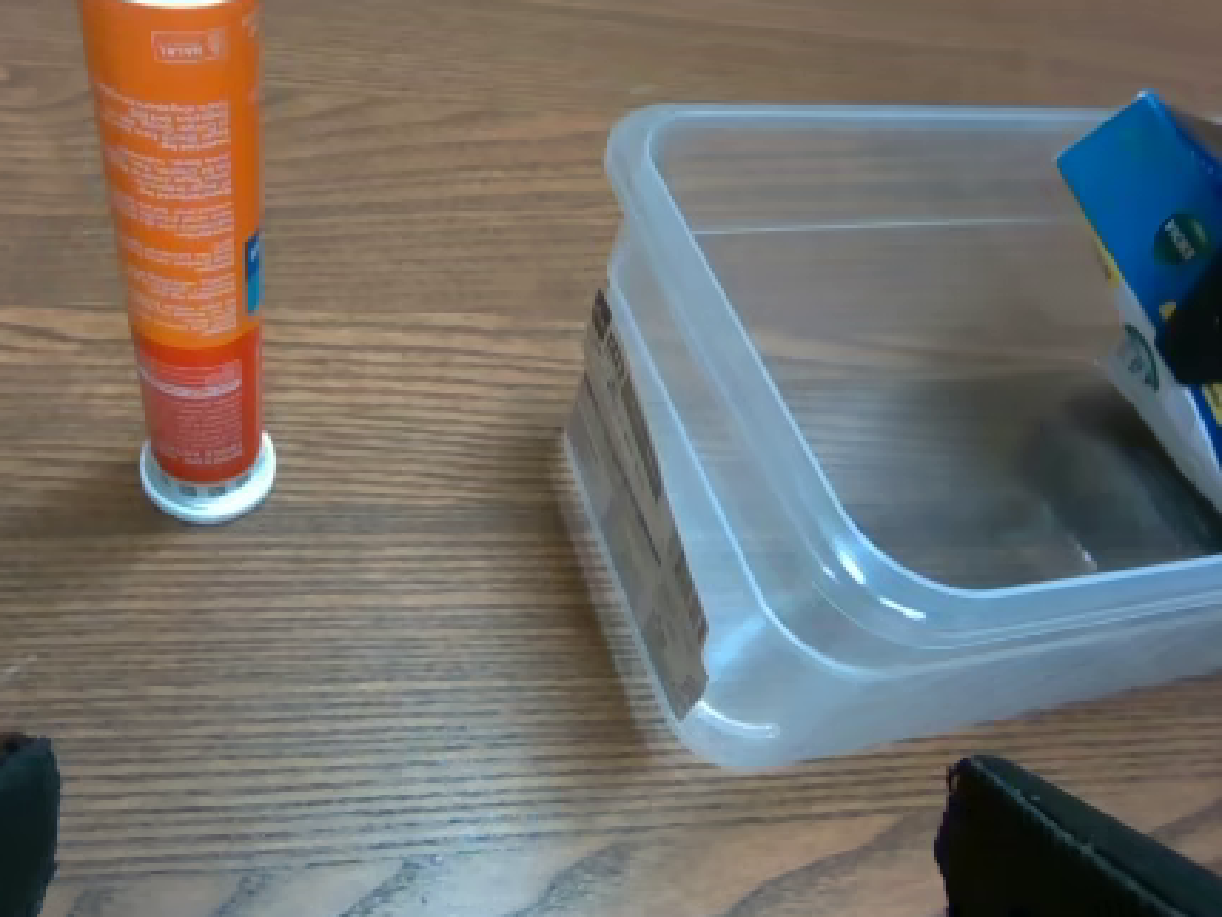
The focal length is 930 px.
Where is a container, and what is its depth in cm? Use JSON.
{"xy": [1009, 556], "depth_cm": 27.7}
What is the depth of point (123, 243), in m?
0.172
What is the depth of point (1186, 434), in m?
0.259
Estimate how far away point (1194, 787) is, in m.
0.242
